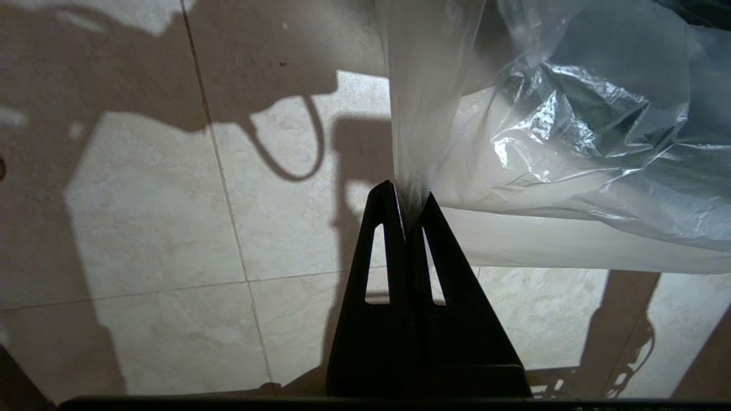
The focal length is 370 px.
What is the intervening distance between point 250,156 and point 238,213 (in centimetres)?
7.0

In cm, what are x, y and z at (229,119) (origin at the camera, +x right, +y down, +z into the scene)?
(-13.1, -8.9, 36.1)

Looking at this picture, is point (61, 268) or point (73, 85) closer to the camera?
point (73, 85)

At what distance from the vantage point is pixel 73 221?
0.386 m

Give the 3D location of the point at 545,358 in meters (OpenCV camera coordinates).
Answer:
(0.309, 0.252, 0.629)

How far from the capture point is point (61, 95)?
327 mm

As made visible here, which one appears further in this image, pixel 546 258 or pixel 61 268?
pixel 546 258

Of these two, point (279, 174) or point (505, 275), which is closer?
point (279, 174)

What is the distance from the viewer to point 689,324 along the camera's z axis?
64.6 cm

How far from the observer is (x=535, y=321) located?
1.915ft

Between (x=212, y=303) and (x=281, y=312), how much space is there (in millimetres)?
88

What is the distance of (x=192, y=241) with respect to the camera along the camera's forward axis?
0.420 m

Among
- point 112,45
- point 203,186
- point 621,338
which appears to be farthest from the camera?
point 621,338

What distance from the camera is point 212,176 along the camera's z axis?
386mm

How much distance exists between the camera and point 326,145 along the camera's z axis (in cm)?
39.0

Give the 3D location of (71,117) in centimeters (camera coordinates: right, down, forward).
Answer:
(-26.6, -8.5, 33.7)

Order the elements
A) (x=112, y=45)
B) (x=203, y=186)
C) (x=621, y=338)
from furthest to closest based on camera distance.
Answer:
1. (x=621, y=338)
2. (x=203, y=186)
3. (x=112, y=45)

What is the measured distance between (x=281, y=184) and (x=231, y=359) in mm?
284

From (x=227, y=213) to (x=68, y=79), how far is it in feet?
0.595

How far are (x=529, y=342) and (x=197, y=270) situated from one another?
520 mm

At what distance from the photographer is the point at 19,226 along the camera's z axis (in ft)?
1.240

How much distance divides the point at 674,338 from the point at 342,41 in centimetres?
76.0

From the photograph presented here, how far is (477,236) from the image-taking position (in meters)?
0.473
